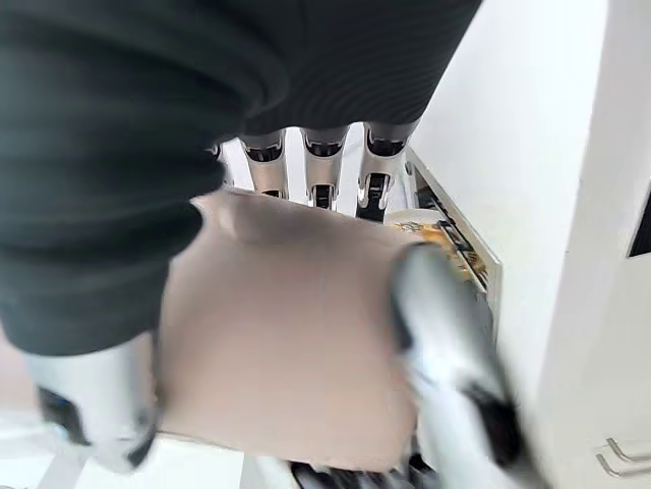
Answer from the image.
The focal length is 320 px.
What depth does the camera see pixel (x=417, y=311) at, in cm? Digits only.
8.7

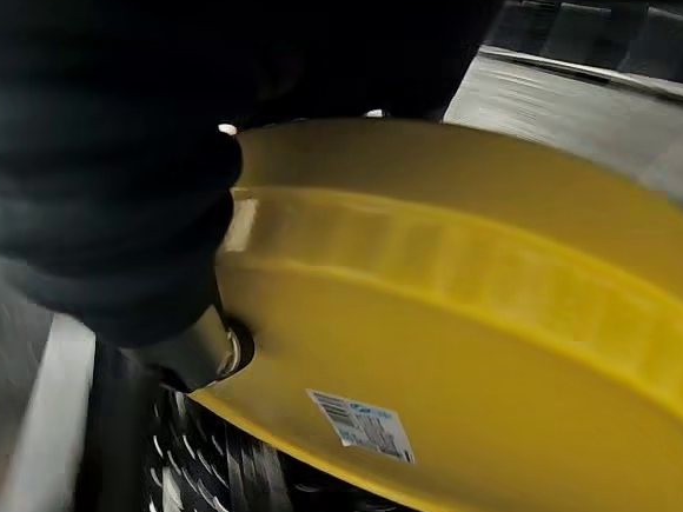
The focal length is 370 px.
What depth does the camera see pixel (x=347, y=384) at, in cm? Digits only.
12.1

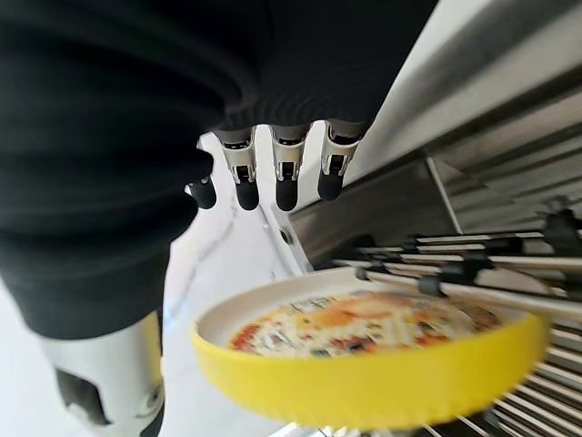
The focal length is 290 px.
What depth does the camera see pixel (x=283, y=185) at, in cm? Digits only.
17.7

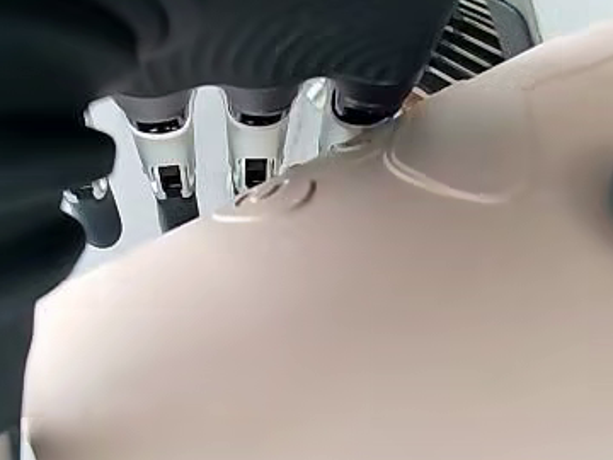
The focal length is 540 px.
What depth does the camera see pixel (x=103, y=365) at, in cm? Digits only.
9.1

